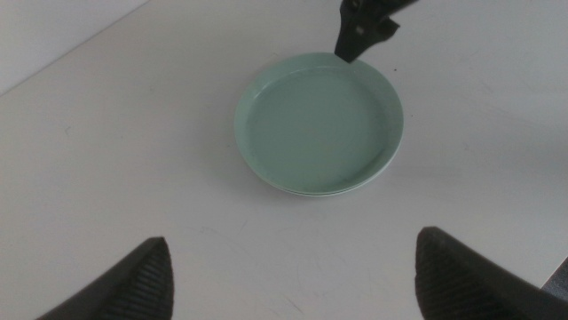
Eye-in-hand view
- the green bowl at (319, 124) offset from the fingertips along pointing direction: 14.0 inches
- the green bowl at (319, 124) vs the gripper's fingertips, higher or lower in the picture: Higher
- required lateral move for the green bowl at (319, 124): Right
